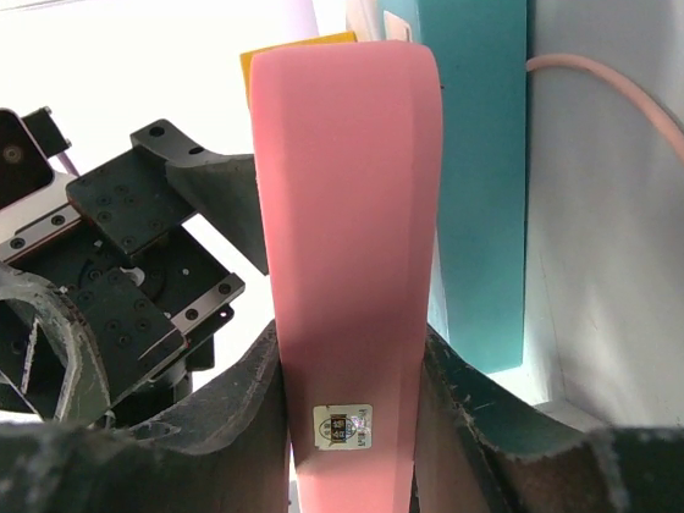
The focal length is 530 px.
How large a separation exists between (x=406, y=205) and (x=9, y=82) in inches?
38.13

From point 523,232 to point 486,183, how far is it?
0.026m

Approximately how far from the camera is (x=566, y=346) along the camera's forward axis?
16.6cm

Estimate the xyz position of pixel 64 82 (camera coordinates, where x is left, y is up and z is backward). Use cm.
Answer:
(44.5, 27.9, -85.6)

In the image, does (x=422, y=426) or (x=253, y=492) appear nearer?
(x=253, y=492)

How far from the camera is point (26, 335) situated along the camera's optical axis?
0.210 metres

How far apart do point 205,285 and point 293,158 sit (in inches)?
7.41

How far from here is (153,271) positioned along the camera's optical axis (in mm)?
256

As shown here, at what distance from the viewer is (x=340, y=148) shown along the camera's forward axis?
0.086 m

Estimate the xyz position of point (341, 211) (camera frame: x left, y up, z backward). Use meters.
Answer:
(0.000, 0.008, -0.091)

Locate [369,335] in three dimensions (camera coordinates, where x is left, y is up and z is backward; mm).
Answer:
(-5, -15, -103)

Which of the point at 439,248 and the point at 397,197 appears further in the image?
the point at 439,248

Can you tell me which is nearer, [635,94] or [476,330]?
[635,94]

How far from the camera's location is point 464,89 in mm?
150

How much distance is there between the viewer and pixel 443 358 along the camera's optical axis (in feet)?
0.348

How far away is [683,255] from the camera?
10.3cm

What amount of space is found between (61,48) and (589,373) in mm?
942

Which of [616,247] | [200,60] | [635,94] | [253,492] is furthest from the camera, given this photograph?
[200,60]

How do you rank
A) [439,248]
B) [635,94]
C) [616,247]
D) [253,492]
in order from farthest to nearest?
[439,248], [616,247], [635,94], [253,492]

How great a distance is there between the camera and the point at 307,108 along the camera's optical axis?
0.084 m

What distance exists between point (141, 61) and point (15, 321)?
76.1cm

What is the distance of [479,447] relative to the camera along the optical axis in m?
0.063
